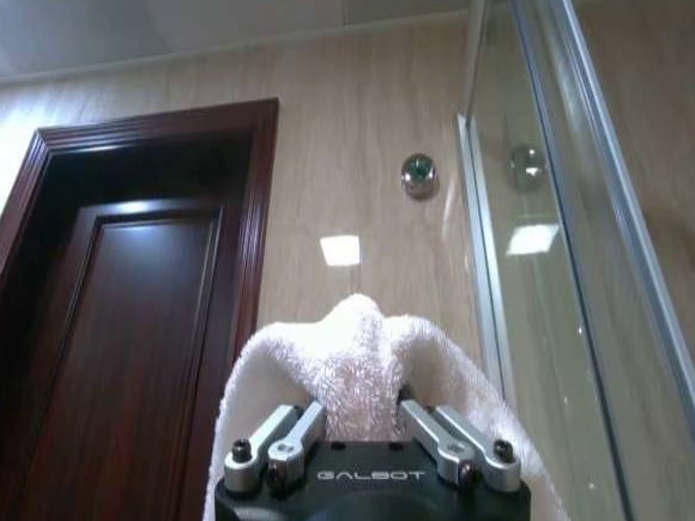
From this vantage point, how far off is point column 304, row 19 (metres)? Approx. 1.273 metres
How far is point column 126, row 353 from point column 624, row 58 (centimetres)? Approx. 154.6 centimetres
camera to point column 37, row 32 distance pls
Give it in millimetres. Approx. 1309 millimetres
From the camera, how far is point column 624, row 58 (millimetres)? Approx. 1136 millimetres
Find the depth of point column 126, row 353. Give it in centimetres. Approx. 104.6 centimetres
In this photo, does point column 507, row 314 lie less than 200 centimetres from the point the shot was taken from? Yep
